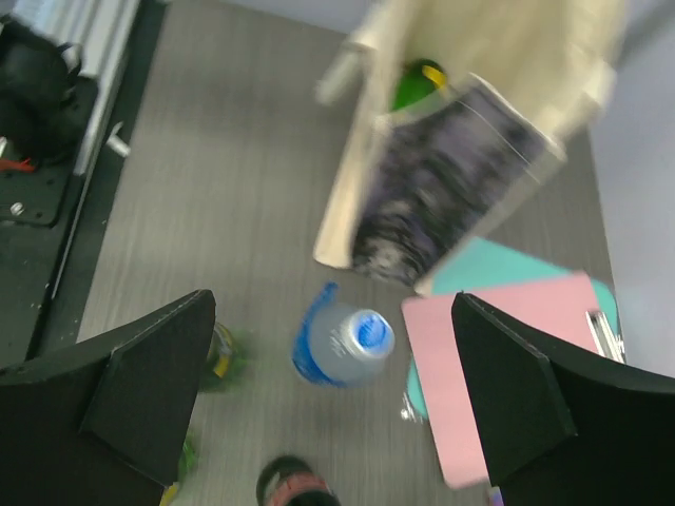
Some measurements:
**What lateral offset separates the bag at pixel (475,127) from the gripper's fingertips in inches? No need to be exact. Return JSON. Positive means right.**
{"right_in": 4}

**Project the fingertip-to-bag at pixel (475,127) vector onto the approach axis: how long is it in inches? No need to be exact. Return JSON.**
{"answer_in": 7}

